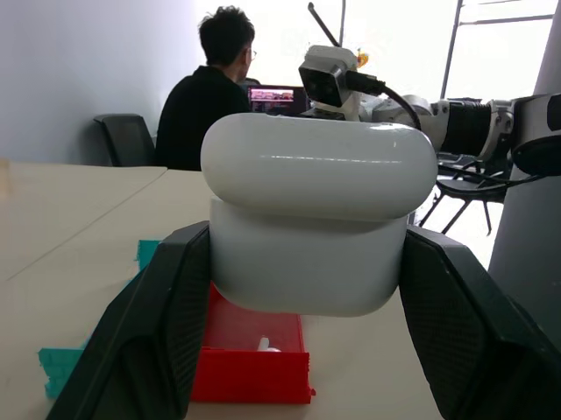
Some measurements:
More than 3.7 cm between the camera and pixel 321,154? yes
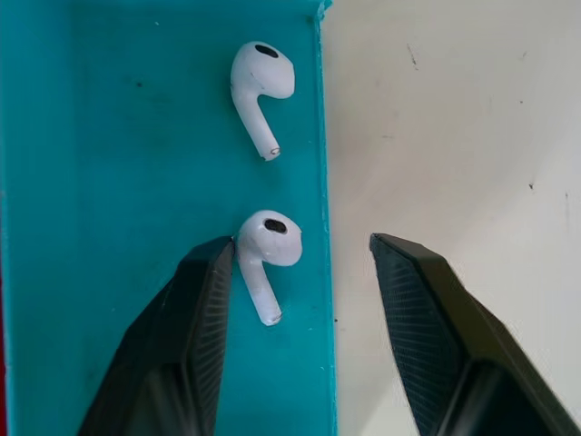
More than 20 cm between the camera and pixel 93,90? no
